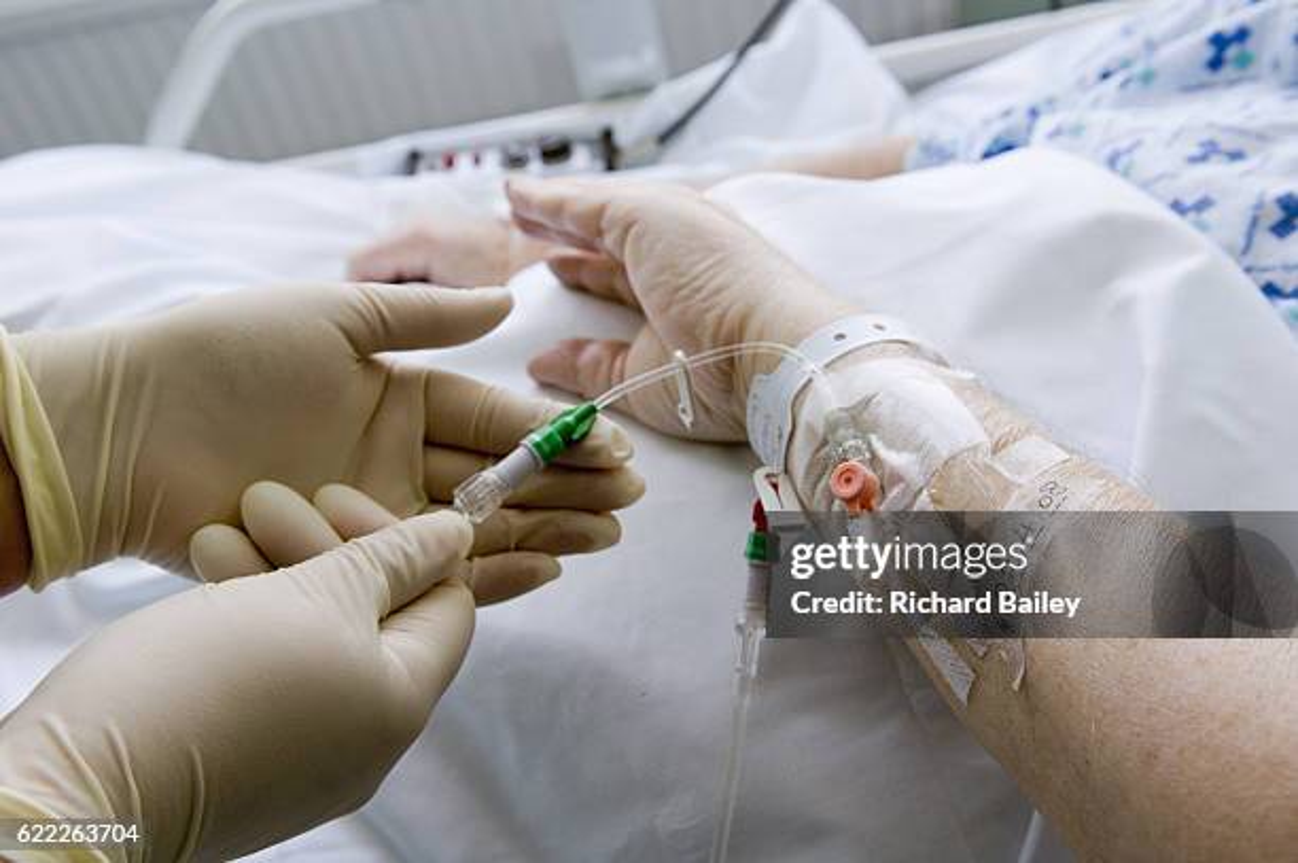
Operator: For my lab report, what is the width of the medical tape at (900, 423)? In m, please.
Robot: Maybe 0.056 m.
